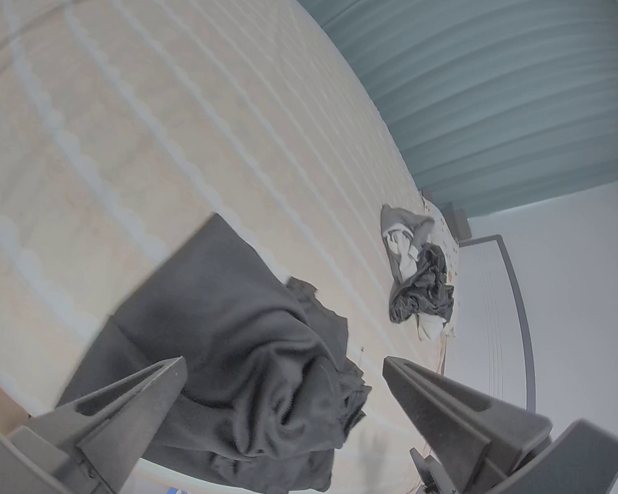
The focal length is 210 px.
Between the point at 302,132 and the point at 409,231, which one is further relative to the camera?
the point at 409,231

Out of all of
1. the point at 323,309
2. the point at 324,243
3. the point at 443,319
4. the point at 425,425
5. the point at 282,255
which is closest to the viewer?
the point at 425,425

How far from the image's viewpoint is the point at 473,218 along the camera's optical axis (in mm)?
1535

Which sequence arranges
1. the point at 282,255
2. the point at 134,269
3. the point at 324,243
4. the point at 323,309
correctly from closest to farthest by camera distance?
1. the point at 134,269
2. the point at 282,255
3. the point at 323,309
4. the point at 324,243

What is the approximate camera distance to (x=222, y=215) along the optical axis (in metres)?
0.197

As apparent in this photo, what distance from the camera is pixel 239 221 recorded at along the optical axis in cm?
21.1

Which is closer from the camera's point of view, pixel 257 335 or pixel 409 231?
pixel 257 335

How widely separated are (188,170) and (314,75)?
1.653 ft

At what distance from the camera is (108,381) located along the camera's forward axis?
0.272 feet

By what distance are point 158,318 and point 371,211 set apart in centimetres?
48.4

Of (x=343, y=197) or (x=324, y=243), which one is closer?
(x=324, y=243)

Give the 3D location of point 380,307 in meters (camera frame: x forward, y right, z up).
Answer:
(0.436, 0.152, -0.126)

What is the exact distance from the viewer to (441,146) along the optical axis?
1312 mm

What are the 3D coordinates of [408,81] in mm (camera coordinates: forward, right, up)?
(1106, 651, 1038)

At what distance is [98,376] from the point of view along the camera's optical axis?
79mm

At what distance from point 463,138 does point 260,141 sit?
1.579 meters

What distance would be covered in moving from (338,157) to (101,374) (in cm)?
48.5

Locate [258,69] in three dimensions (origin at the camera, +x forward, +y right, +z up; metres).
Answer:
(0.300, -0.077, 0.305)

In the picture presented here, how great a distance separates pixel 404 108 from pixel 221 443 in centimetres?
169.5

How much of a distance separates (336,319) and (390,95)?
1.509m

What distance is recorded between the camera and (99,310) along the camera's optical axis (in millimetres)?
98

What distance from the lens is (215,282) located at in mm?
159

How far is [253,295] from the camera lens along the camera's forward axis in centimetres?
18.5
